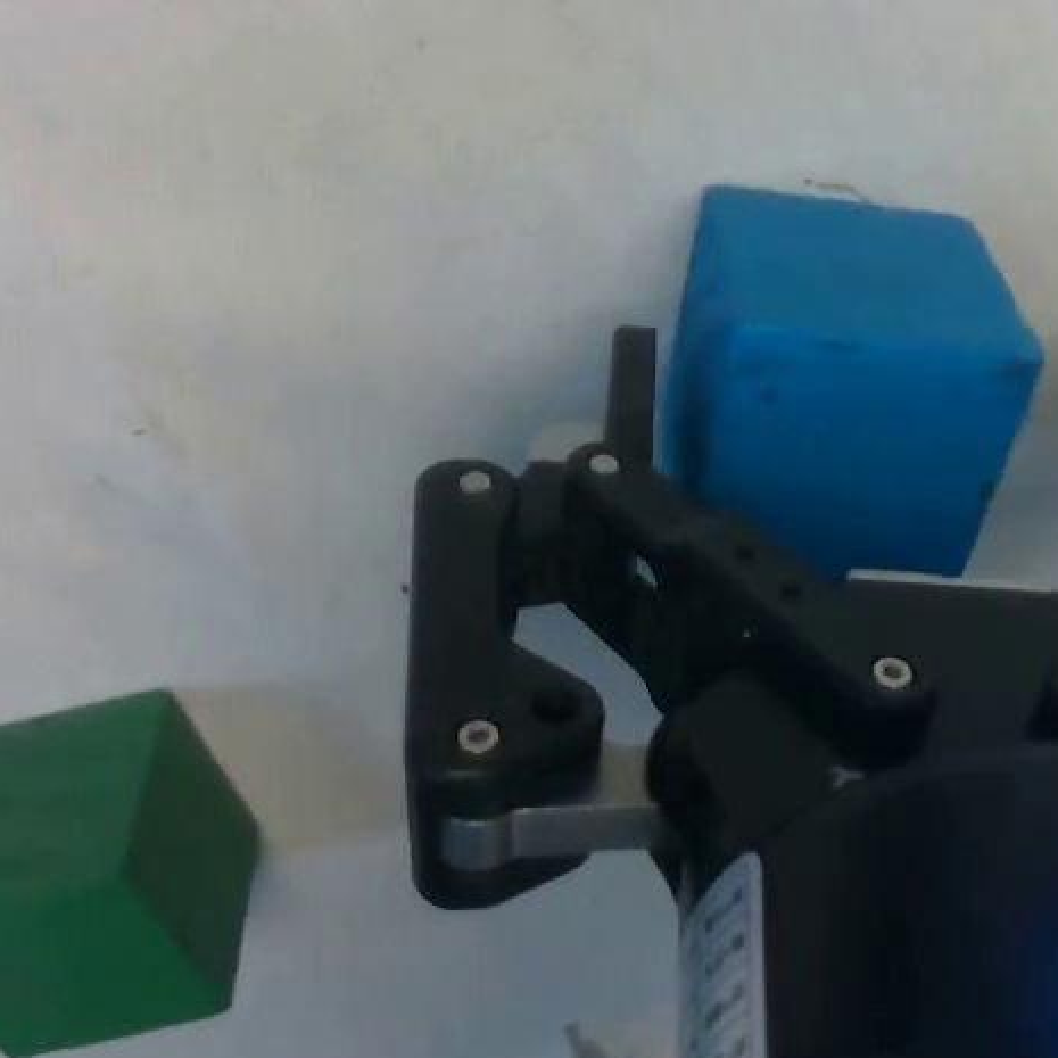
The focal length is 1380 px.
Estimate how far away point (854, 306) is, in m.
0.214
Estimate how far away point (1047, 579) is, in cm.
31.0
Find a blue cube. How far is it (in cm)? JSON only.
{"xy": [849, 376], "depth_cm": 20.8}
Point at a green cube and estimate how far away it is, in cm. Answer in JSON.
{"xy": [110, 877], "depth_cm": 26.1}
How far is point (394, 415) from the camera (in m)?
0.261
